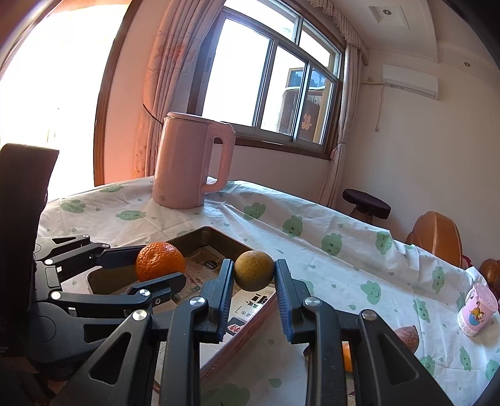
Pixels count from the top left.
Input: An arm moving in from the image's left side grabs the first object it reaches horizontally. Which is it, the mandarin located at [157, 259] or the small yellow-green round fruit located at [254, 267]?
Options: the mandarin | the small yellow-green round fruit
Output: the mandarin
Input: To wedge a folded napkin into the gap between the small yellow-green round fruit located at [254, 267] and the mandarin located at [157, 259], which side of the small yellow-green round fruit located at [254, 267] should it go against, from the camera's view: left or right?
Options: left | right
Output: left
